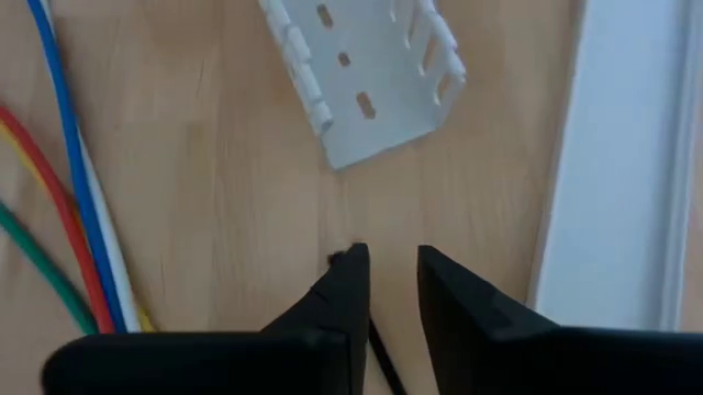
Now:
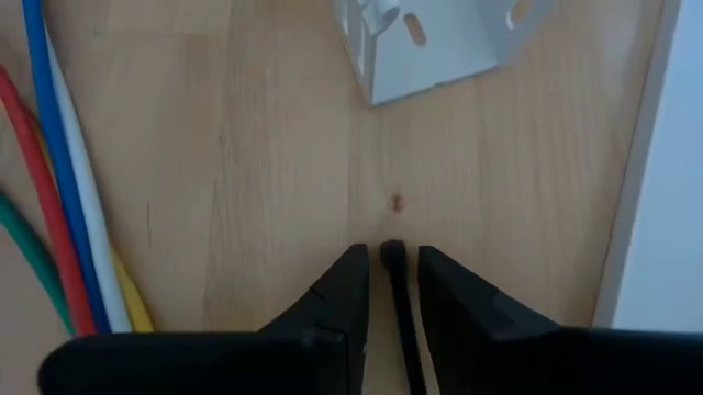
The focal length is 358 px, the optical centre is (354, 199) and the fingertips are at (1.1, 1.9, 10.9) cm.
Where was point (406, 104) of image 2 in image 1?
[362, 166]
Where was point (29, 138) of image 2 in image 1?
[68, 215]
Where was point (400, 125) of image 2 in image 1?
[357, 184]
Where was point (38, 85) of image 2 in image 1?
[75, 178]
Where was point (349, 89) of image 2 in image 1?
[317, 155]
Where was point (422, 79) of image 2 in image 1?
[372, 146]
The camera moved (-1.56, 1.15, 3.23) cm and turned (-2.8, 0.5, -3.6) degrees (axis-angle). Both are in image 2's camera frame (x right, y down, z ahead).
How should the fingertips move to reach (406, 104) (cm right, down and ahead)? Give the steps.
Same point in image 1: (362, 166)
Lens distortion: small
Without the rotation = (362, 166) rotated by (2.8, -0.5, 3.6) degrees = (362, 149)
Parallax in y = 149 − 104 = 45 px
Pixels from centre = 149 − 199 = -50 px
Depth = (focal length × move down − pixels from centre × move ahead) / parallax = (358 × 1.15 − (-50) × 3.23) / 45 = (411.7 − (-161.5)) / 45 = 573.2 / 45 = 12.7 cm
Right of the camera = (x − centre x) × depth / focal length = (406 − 354) × 12.7 / 358 = 1.8 cm
Down from the camera = (y − centre y) × depth / focal length = (104 − 199) × 12.7 / 358 = -3.4 cm
Offset = (right, down, depth) − fingertips = (1.8, -3.4, 12.7) − (1.1, 1.9, 10.9) = (0.7, -5.3, 1.8) cm
Would the fingertips close on that exact spot? no
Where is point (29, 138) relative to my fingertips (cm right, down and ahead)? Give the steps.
Same point in image 1: (68, 215)
Lens distortion: small
Without the rotation = (68, 215) rotated by (2.8, -0.5, 3.6) degrees = (63, 179)
Parallax in y = 179 − 138 = 41 px
Pixels from centre = 179 − 199 = -20 px
Depth = (focal length × move down − pixels from centre × move ahead) / parallax = (358 × 1.15 − (-20) × 3.23) / 41 = (411.7 − (-64.6)) / 41 = 476.3 / 41 = 11.6 cm
Right of the camera ≈ -10.8 cm
Down from the camera ≈ -2.0 cm
Offset = (right, down, depth) − fingertips = (-10.8, -2.0, 11.6) − (1.1, 1.9, 10.9) = (-11.9, -3.9, 0.7) cm
Would the fingertips close on that exact spot? no
